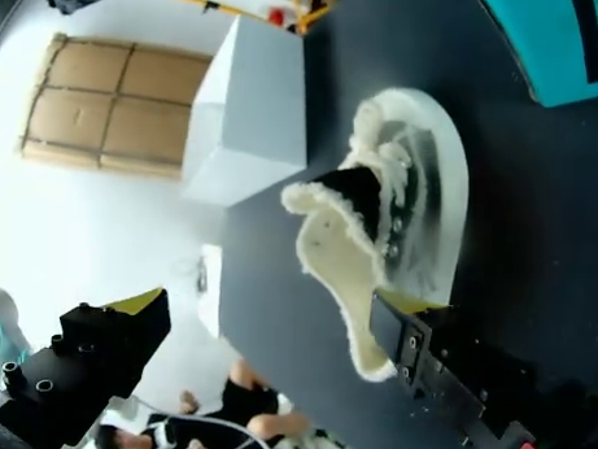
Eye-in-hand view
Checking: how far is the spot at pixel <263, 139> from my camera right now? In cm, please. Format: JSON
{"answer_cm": 38.8}
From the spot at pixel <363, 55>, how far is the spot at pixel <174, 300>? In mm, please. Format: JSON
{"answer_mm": 1534}
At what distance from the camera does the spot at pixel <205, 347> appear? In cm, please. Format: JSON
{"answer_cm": 152.0}
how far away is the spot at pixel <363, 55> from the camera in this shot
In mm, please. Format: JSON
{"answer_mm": 315}
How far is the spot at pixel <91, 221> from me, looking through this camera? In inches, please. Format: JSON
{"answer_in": 47.0}
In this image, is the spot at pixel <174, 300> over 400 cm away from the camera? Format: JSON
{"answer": false}
